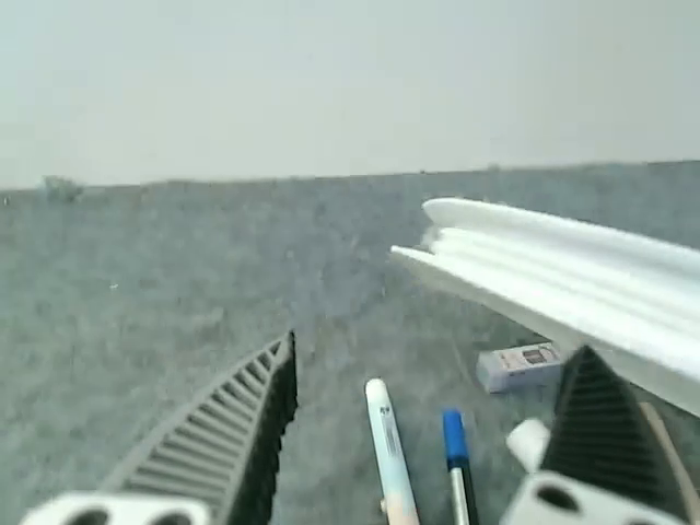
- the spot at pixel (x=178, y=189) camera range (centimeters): 48.0
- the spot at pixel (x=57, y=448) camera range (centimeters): 26.4
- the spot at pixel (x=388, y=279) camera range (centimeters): 38.0
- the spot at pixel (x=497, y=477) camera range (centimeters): 24.3
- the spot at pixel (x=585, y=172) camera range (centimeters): 49.8
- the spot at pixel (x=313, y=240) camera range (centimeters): 41.9
